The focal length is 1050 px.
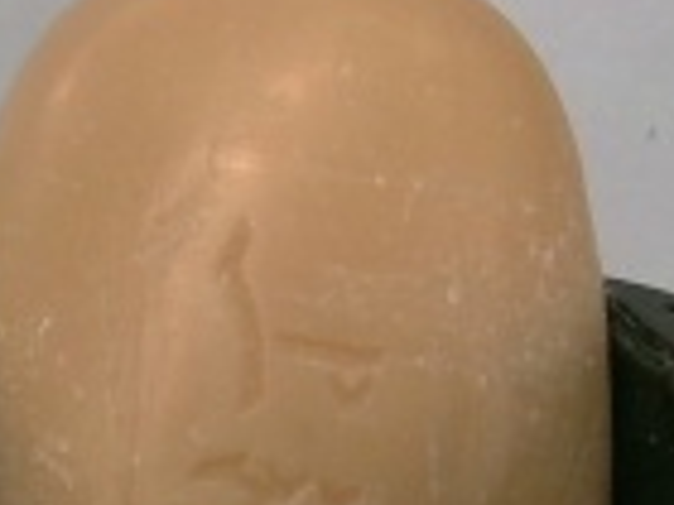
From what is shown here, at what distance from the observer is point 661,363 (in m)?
0.095

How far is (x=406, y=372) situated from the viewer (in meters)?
0.084

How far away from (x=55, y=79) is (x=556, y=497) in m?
0.058

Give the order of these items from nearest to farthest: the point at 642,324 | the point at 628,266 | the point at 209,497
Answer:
the point at 209,497 → the point at 642,324 → the point at 628,266

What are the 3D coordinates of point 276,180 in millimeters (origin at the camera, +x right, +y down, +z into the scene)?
(-5, -6, 85)

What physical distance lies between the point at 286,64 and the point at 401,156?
1.2 centimetres

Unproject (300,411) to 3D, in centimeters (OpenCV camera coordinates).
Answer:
(-0.3, 1.2, 8.1)

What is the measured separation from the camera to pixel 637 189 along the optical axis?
7.15 inches

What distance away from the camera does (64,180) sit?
0.089 metres

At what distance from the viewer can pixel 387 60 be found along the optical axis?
0.306ft

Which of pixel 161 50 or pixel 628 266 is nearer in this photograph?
pixel 161 50

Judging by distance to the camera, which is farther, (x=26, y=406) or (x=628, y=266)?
(x=628, y=266)

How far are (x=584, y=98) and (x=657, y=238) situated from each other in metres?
0.026

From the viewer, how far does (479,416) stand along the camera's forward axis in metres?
0.085

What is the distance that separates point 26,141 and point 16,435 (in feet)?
0.089

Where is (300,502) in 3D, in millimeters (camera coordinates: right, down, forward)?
(-3, 19, 79)

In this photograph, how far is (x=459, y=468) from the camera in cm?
8.4

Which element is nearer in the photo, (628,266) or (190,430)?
(190,430)

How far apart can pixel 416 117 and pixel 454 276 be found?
0.014 meters

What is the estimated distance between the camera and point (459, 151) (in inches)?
3.63

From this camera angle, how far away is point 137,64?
91mm

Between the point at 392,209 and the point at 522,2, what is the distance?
11.3cm

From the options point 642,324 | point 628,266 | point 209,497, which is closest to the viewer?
point 209,497
